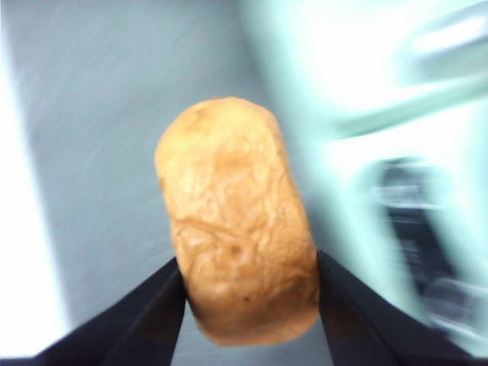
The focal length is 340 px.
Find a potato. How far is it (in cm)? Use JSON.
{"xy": [242, 243], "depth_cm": 10.5}
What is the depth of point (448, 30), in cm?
22.7
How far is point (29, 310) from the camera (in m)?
0.251
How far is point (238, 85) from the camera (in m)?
0.316
